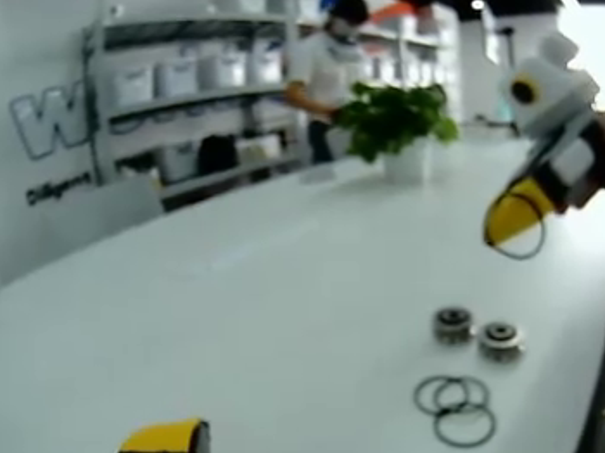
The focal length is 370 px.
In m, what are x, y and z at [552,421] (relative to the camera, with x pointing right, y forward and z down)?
(0.173, 0.193, 0.143)

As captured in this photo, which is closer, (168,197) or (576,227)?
(576,227)

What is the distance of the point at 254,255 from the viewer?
2.150ft

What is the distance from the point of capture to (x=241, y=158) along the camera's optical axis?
2.666m

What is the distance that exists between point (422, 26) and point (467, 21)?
1367 millimetres

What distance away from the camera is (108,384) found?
351mm

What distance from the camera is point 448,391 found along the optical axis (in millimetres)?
257

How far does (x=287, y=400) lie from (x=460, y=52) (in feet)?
18.967

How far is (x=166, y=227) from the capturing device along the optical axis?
100.7 cm

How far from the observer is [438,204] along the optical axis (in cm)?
76.7

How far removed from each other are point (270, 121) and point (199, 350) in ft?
9.976

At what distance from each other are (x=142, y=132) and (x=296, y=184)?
186.7 centimetres

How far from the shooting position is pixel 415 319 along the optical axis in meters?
0.368

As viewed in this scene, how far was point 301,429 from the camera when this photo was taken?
10.04 inches

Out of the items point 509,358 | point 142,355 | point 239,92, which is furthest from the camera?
point 239,92

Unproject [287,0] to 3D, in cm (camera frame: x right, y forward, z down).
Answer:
(-22.2, 253.1, -176.9)

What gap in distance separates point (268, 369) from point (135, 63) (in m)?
2.765

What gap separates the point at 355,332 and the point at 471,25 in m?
5.767

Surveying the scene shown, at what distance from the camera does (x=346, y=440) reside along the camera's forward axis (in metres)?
0.236

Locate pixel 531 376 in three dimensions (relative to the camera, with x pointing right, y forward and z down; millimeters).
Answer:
(184, 242, 125)

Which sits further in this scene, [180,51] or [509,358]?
[180,51]

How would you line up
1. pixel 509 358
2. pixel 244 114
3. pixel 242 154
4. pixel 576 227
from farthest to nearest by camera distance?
pixel 244 114, pixel 242 154, pixel 576 227, pixel 509 358

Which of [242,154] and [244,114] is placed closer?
[242,154]
